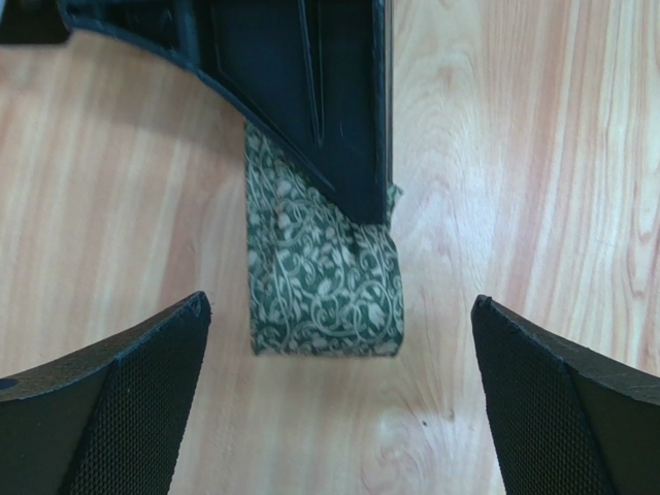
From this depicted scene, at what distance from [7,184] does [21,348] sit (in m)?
0.069

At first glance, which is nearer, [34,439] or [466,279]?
[34,439]

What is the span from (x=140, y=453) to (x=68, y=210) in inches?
5.00

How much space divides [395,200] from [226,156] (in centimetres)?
7.4

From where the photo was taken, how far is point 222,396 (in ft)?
0.598

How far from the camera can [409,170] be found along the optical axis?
18.9 centimetres

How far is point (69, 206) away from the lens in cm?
19.0

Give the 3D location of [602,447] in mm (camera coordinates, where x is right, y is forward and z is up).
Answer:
(47, 74, -34)

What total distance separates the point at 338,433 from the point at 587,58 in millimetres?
194

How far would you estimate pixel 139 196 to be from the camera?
0.622 ft

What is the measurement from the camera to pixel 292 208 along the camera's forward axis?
156mm

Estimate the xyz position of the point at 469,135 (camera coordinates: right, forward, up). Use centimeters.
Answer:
(6.0, 19.0, 4.8)

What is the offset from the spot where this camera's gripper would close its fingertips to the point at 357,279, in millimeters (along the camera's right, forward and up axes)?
(6, 1, 9)

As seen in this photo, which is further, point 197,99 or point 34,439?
point 197,99

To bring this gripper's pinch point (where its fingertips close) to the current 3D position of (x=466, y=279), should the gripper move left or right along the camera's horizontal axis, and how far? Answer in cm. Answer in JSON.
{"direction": "right", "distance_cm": 5.4}

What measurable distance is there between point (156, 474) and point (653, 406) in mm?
107

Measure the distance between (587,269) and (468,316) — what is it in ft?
0.179

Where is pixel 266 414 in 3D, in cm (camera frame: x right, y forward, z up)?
(-2.6, 18.2, -6.8)

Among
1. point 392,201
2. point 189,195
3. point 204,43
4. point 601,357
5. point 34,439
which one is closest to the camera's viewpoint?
point 34,439

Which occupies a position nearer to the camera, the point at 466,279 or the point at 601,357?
the point at 601,357

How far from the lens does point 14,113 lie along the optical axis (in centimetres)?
19.3

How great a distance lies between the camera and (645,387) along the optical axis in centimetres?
7.6

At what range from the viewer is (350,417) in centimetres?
18.1

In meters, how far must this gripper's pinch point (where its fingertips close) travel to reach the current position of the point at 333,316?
0.004

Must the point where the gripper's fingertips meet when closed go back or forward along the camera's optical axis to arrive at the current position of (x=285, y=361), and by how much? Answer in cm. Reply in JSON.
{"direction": "forward", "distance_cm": 3.4}

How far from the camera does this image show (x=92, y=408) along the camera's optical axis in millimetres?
82

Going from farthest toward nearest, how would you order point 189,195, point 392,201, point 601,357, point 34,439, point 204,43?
point 189,195, point 392,201, point 204,43, point 601,357, point 34,439
